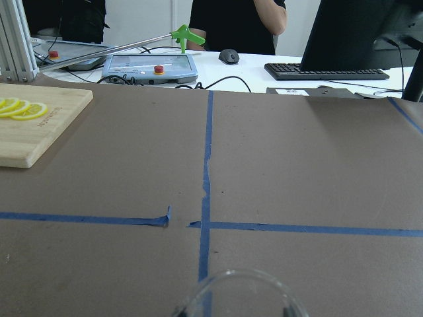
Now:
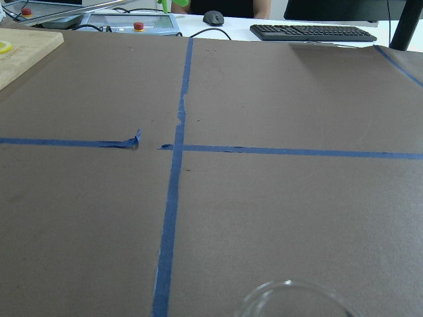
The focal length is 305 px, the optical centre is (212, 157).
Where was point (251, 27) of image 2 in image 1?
[265, 65]
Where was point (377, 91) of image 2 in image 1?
[392, 153]
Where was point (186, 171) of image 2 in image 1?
[213, 253]
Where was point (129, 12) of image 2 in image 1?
[148, 51]
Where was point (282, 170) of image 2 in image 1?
[304, 252]
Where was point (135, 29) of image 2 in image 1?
[156, 72]
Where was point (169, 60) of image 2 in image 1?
[192, 119]
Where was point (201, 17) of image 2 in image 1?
[217, 54]
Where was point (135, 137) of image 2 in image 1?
[165, 216]
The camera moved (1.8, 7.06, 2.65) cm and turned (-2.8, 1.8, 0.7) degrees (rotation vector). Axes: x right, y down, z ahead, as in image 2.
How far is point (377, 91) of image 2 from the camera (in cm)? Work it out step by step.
Match in image 1: (392, 153)
Lens distortion: small
Without the rotation = (392, 153) rotated by (2.8, -1.8, -0.7) degrees = (380, 136)
Parallax in y = 136 - 91 = 45 px
Pixels from centre = 136 - 157 = -21 px
Depth = (focal length · move down - pixels from centre · move ahead) / parallax = (305 · 7.06 - (-21) · 2.65) / 45 = (2153.3 - (-55.65)) / 45 = 2208.95 / 45 = 49.1 cm
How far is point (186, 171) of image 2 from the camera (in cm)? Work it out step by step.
Match in image 1: (213, 253)
Lens distortion: small
Without the rotation = (213, 253) rotated by (2.8, -1.8, -0.7) degrees = (205, 237)
Parallax in y = 237 - 171 = 66 px
Pixels from centre = 237 - 157 = 80 px
Depth = (focal length · move down - pixels from centre · move ahead) / parallax = (305 · 7.06 - 80 · 2.65) / 66 = (2153.3 - 212) / 66 = 1941.3 / 66 = 29.4 cm
